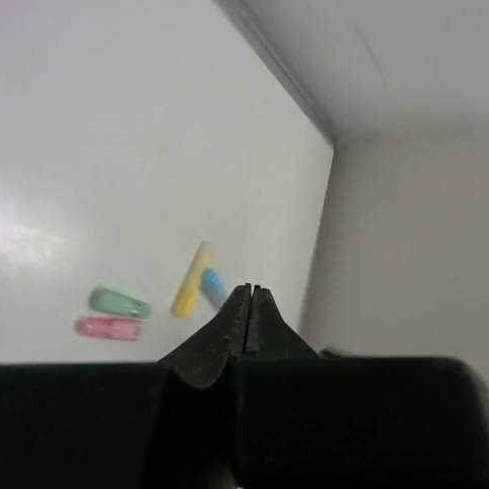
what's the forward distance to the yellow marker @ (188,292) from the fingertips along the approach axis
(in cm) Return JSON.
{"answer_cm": 23.4}

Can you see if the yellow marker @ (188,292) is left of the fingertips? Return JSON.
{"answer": true}

